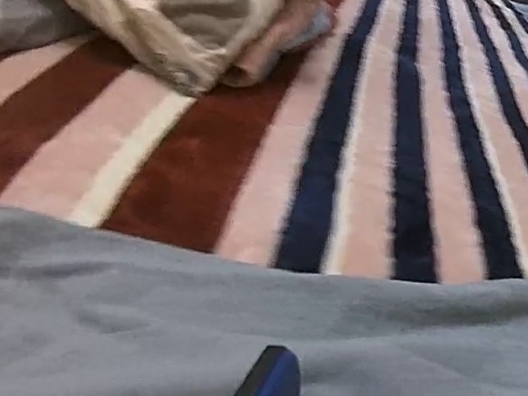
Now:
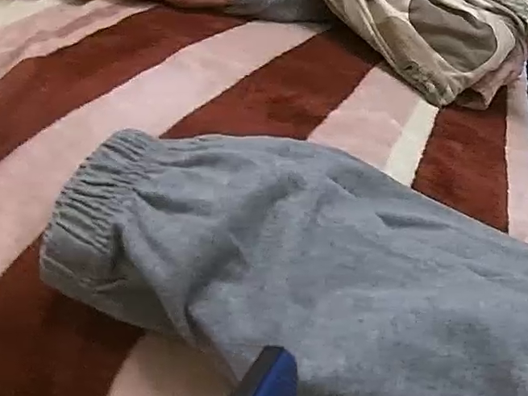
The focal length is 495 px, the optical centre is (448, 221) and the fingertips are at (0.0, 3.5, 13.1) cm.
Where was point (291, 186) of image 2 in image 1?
out of view
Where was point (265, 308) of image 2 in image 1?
out of view
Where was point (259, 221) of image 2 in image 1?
out of view
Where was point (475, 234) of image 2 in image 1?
[149, 266]
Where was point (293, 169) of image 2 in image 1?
out of view
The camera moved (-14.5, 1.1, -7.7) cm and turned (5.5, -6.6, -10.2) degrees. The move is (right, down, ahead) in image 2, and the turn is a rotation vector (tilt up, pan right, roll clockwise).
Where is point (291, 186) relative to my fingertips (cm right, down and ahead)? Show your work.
Same point in image 1: out of view, so can't triangulate
Estimated depth ≈ 18.5 cm
Right of the camera ≈ -6.1 cm
Down from the camera ≈ -1.4 cm
Offset = (right, down, depth) − fingertips = (-6.1, -1.4, 18.5) − (0.0, 3.5, 13.1) = (-6.1, -4.9, 5.4) cm
Between the fingers? no
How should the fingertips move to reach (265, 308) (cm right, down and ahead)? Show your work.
Same point in image 1: out of view, so can't triangulate
Estimated depth ≈ 15.6 cm
Right of the camera ≈ -6.1 cm
Down from the camera ≈ 2.9 cm
Offset = (right, down, depth) − fingertips = (-6.1, 2.9, 15.6) − (0.0, 3.5, 13.1) = (-6.1, -0.6, 2.5) cm
Between the fingers? no
